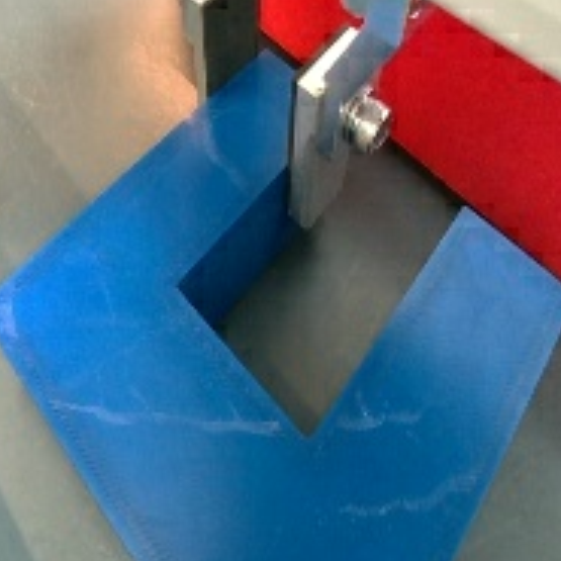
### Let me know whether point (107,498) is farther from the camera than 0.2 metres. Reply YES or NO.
NO

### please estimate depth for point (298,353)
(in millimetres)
139 millimetres

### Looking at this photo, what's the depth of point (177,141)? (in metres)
0.139 metres

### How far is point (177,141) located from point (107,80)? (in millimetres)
63 millimetres

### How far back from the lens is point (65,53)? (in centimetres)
18.5 centimetres

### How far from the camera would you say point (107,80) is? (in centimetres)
18.0 centimetres

